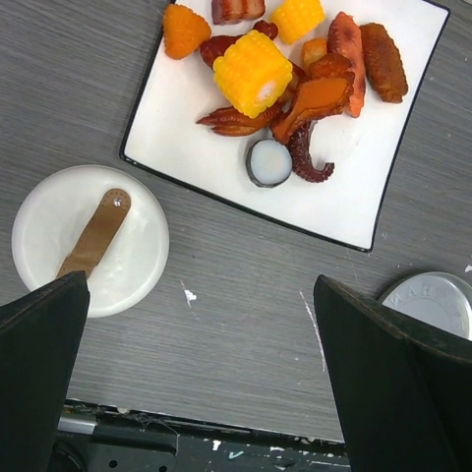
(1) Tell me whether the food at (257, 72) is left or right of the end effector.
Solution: right
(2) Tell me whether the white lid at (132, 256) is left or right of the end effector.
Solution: left
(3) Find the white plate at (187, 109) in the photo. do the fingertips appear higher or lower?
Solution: lower
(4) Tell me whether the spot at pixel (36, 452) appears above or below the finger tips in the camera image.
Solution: below
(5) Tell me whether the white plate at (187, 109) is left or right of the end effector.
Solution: left
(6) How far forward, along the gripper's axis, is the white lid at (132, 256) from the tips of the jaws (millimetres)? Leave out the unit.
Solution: 79
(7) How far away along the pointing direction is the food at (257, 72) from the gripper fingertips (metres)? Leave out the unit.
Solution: 0.153
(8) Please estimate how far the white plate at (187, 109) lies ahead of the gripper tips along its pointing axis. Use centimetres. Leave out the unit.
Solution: 16.6
